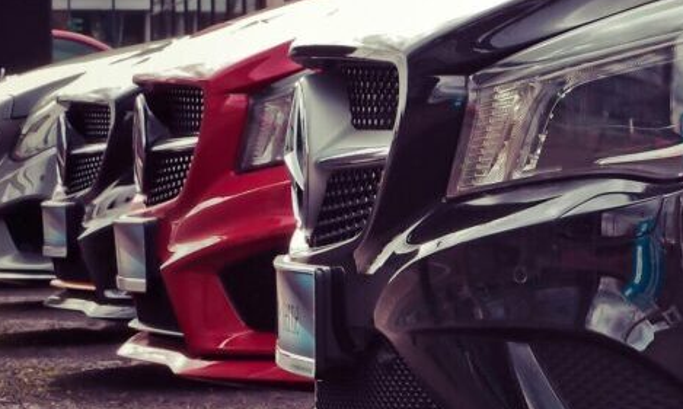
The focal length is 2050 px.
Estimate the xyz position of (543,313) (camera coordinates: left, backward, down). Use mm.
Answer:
(-284, -2886, 153)

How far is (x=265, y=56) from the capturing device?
16.8 feet

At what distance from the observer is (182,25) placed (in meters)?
48.5

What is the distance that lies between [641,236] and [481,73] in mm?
469

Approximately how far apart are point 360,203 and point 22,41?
47.6 feet

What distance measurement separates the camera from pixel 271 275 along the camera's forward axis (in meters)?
4.99

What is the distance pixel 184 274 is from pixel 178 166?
41cm

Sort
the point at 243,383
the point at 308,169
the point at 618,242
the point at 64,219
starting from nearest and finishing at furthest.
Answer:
1. the point at 618,242
2. the point at 308,169
3. the point at 243,383
4. the point at 64,219

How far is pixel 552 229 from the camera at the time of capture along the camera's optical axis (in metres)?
2.87

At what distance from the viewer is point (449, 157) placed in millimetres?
3134

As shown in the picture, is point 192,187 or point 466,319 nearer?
point 466,319

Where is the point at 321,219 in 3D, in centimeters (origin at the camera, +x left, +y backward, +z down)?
(4, -368, 3)

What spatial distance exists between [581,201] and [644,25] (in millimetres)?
297

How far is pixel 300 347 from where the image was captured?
3.66 m

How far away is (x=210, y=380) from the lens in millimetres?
5095

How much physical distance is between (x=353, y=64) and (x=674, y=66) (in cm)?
92

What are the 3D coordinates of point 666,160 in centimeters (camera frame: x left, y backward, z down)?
(-44, -281, -6)

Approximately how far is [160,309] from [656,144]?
2809mm

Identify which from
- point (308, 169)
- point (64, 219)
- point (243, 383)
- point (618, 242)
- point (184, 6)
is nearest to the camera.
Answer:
point (618, 242)

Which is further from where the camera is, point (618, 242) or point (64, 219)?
point (64, 219)

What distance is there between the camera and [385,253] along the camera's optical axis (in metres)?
3.26

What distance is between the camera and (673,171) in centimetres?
279

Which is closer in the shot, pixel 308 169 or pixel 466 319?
pixel 466 319
